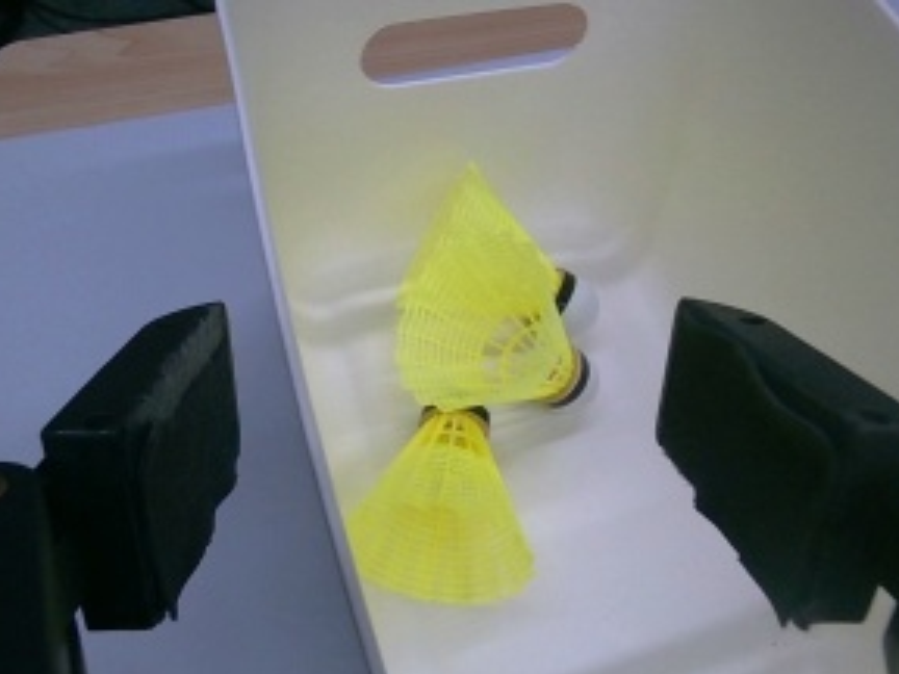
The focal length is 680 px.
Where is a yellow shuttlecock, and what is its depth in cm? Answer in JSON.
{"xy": [441, 550], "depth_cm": 24.0}
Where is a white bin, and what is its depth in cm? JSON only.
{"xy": [744, 160], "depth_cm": 24.6}
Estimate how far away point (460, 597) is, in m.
0.245
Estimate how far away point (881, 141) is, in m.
0.194
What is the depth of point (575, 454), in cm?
27.7
